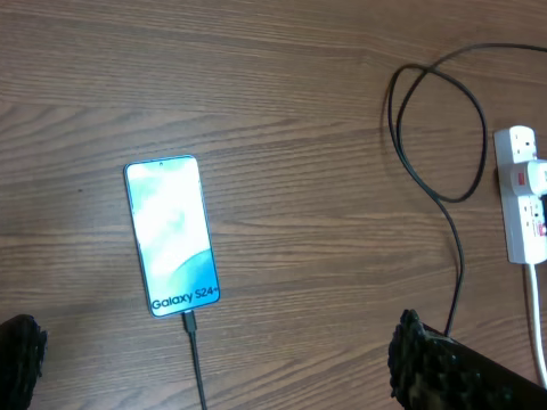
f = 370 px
Q1. find the forward offset of the phone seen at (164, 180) from the fingertips along the tool axis
(Unit: inches) No need to be exact. Format: JSON
A1. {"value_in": 11}

Q2. The phone sits on which side of the fingers, left or right? Format: JSON
A2. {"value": "left"}

